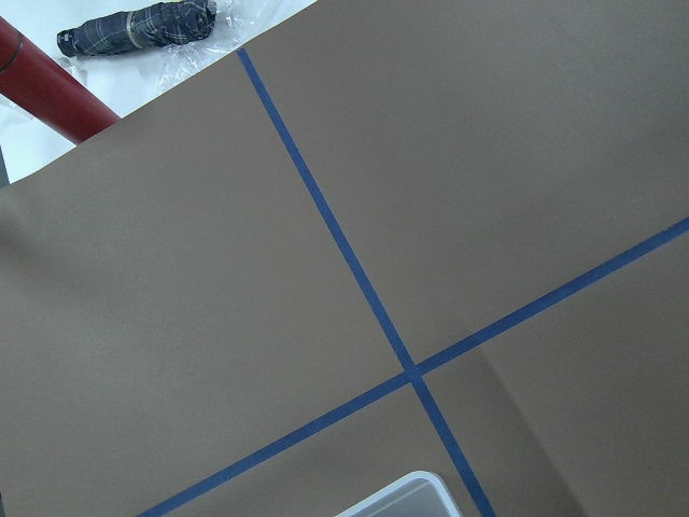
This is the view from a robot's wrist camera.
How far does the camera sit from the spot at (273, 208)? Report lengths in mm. 489 mm
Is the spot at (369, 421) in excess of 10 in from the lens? yes
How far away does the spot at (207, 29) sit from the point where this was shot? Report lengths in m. 0.674 m
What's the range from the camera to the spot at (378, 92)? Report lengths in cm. 49.8 cm
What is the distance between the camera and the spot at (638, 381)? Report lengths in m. 0.377 m
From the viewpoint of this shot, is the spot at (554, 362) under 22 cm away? no
